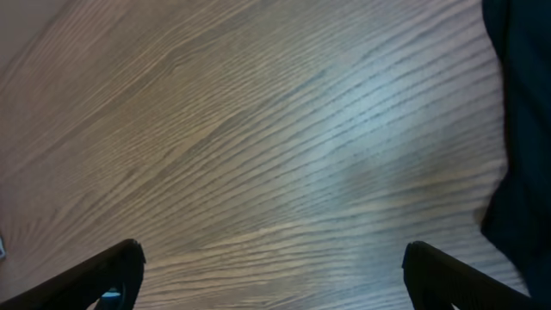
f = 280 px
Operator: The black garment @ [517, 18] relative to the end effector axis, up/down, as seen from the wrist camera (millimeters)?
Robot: Move 76mm up.
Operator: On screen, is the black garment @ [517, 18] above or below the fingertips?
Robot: In the image, the black garment @ [517, 18] is above the fingertips.
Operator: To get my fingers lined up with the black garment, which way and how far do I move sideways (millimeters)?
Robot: Approximately 156mm to the right.
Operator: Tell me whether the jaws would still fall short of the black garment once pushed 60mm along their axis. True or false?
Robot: true
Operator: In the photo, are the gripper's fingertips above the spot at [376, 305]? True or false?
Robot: True.
